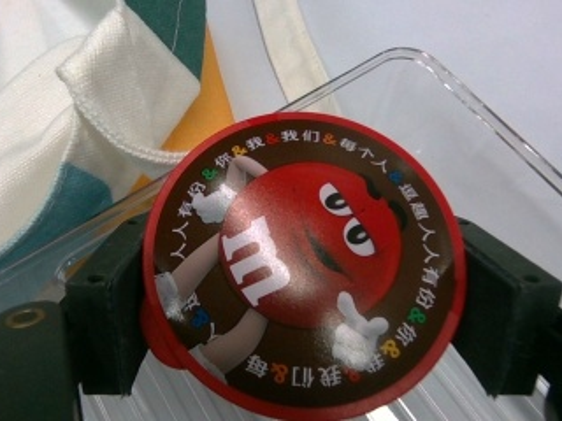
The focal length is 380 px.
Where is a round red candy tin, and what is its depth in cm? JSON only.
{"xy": [304, 267], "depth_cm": 7.8}
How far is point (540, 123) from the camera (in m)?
0.190
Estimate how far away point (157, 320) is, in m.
0.075
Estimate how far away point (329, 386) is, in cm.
7.1
